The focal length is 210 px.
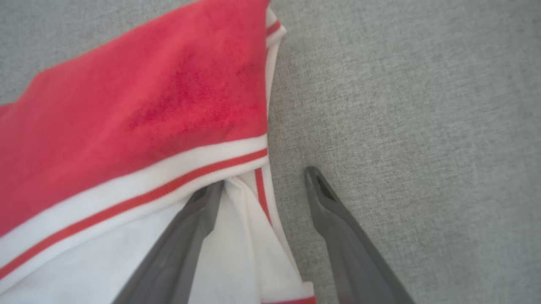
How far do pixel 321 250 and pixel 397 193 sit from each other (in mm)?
42

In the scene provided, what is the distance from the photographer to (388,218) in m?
0.09

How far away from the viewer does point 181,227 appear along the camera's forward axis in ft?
0.23

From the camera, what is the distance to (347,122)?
8.9 centimetres

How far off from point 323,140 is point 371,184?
28 mm

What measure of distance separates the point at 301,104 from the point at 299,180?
0.110 ft

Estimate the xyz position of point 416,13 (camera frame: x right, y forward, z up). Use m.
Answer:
(0.065, 0.088, 0.069)

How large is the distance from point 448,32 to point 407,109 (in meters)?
0.04

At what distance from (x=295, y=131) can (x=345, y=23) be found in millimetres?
53

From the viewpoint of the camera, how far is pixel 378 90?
0.290ft

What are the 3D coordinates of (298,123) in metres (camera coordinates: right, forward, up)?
(0.012, 0.091, 0.020)

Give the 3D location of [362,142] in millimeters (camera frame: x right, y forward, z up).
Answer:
(39, 89, 11)

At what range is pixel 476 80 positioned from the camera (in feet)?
0.28

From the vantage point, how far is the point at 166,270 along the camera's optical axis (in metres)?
0.06

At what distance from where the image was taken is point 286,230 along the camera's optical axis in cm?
9.2

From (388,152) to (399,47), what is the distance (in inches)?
1.82

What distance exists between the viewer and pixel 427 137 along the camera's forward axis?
3.44 inches

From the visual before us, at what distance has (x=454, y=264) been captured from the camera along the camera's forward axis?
0.290 feet
